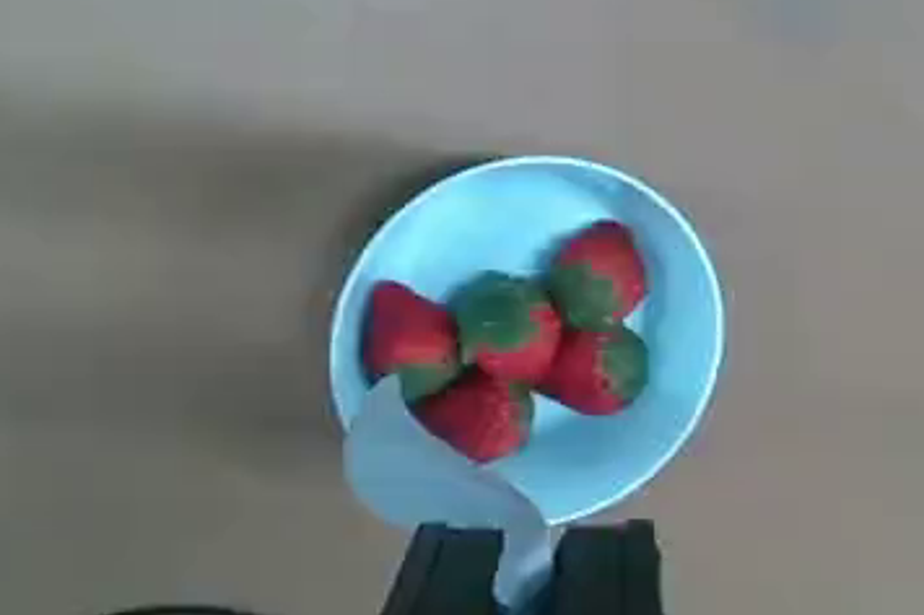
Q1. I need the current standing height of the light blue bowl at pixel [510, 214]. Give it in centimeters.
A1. 4.5 cm

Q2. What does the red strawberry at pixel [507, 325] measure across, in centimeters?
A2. 3.6 cm

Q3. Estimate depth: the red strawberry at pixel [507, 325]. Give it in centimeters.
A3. 30.2 cm

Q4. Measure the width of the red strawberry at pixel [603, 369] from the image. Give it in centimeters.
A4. 3.1 cm

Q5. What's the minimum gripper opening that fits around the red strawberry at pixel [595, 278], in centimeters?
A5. 3.0 cm

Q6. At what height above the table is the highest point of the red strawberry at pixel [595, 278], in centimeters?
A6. 4.0 cm

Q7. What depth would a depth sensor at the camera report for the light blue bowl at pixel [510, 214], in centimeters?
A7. 32.4 cm

